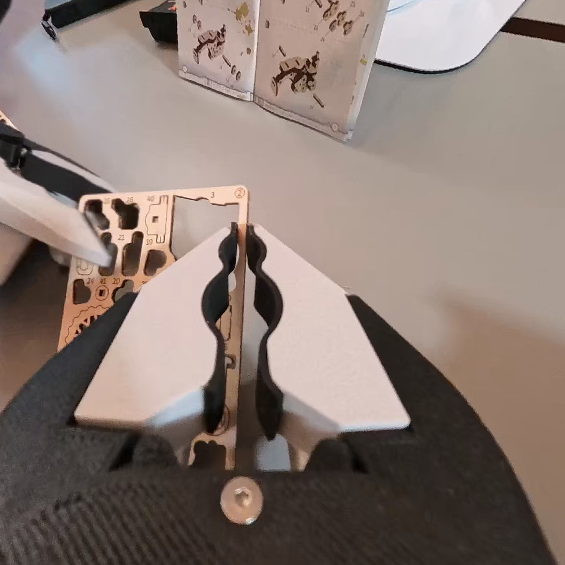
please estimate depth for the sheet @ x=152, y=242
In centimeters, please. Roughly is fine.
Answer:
About 16 cm
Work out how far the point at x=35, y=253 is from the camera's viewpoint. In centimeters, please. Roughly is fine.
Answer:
About 22 cm
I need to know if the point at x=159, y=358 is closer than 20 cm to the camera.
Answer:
Yes
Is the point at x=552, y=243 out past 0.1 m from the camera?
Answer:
Yes
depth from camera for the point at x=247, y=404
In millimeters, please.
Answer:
About 168 mm
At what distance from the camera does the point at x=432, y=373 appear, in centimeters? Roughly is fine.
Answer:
About 8 cm
